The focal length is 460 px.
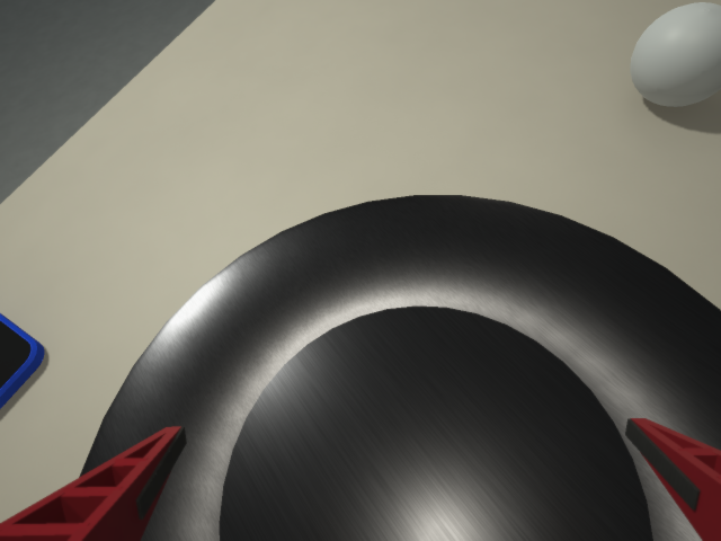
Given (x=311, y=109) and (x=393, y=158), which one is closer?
(x=393, y=158)

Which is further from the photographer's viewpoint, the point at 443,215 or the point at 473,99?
the point at 473,99

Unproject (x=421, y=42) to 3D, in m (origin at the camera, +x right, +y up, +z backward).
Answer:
(0.043, 0.160, -0.319)

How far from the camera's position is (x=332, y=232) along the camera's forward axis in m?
0.227

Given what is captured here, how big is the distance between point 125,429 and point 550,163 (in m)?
0.241

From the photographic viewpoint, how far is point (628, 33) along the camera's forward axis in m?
0.289

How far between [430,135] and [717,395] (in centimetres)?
18.5

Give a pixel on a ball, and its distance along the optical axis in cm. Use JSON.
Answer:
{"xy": [679, 56], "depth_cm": 21.8}

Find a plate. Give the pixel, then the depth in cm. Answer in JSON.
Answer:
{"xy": [425, 382], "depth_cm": 19.0}

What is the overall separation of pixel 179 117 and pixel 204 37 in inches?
3.79

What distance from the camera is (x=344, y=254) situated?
22.1 centimetres

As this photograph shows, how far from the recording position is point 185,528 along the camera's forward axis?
172 millimetres

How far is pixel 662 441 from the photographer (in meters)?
0.100

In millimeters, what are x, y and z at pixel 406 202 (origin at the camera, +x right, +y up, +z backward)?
(23, 34, -228)

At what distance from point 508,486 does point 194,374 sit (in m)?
0.136

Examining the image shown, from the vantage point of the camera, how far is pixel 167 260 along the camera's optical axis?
9.95 inches

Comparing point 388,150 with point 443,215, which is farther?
point 388,150

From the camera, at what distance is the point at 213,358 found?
0.669 ft

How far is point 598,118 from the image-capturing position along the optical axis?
0.838 feet
